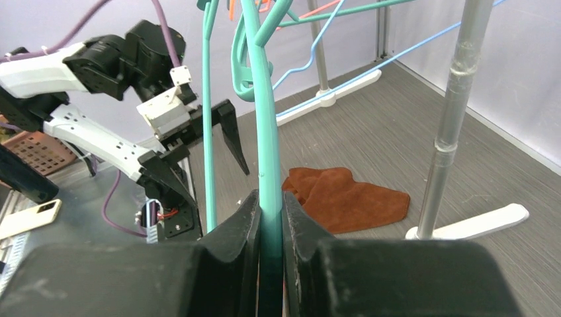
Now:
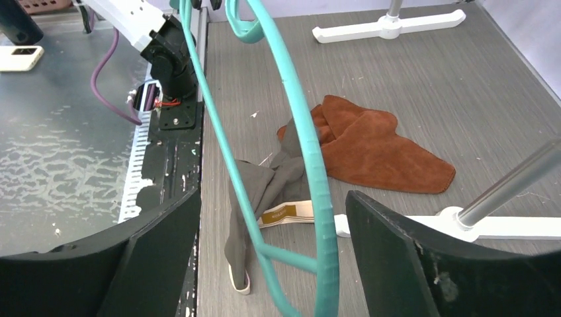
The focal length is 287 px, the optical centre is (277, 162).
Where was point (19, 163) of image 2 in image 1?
hidden
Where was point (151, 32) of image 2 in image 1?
[140, 169]
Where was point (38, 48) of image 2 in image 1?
[56, 201]
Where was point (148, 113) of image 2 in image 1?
[154, 227]
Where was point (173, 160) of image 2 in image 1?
hidden
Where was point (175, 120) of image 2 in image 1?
[177, 226]
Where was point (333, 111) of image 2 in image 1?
[298, 180]
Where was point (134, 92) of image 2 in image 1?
[139, 213]
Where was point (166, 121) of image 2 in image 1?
[170, 229]
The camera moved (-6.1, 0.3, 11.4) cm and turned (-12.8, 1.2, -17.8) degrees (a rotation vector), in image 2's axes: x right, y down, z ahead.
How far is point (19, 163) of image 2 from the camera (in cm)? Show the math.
Match in image 1: hidden, so can't triangulate
Estimated depth ≈ 51.9 cm
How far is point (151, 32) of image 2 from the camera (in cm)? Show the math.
Match in image 1: (140, 169)
Lens distortion: small
Corrected for the turn = (140, 169) rotated by (12.8, -1.2, 17.8) degrees = (142, 59)
Shift in y = 59 - 32 = 27 px
Pixels from centre = 59 - 162 = -103 px
Depth = (focal length · move down - pixels from centre · move ahead) / shift = (287 · 0.3 - (-103) · 11.4) / 27 = (86.1 - (-1174.2)) / 27 = 1260.3 / 27 = 46.7 cm
